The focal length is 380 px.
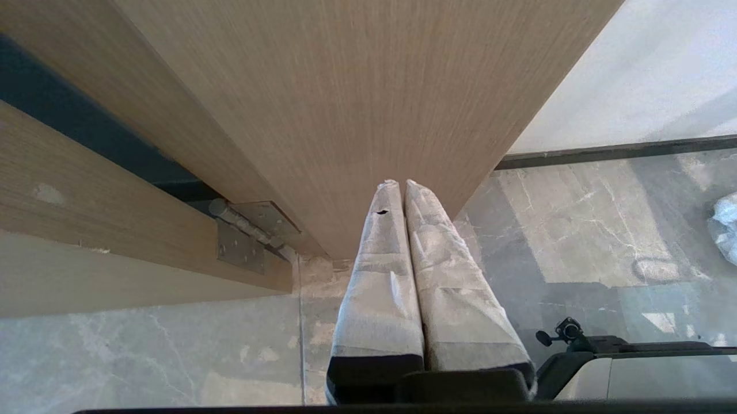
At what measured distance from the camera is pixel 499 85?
18.8 centimetres

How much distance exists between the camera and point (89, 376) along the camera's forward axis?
63.9cm

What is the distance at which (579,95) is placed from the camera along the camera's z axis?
1.679ft

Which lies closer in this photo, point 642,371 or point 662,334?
point 642,371

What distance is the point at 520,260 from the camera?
0.682m

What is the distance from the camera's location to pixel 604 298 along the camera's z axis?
2.171 feet

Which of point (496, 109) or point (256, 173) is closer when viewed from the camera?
point (496, 109)

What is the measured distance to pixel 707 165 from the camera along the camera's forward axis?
0.726 meters

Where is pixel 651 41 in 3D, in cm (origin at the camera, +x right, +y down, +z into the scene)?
(31.4, -18.9, 41.3)

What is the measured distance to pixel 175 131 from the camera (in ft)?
0.763

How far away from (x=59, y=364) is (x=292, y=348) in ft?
1.330

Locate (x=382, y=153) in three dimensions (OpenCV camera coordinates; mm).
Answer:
(9, -40, 255)

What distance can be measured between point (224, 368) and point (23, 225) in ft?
1.789

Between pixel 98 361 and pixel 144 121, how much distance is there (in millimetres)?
626

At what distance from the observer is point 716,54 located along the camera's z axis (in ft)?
1.468

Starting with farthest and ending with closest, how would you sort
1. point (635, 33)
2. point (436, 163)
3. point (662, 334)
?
1. point (662, 334)
2. point (635, 33)
3. point (436, 163)

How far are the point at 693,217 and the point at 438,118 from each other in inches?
29.57

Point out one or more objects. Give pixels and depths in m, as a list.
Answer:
- wooden door (346, 103): 0.194 m
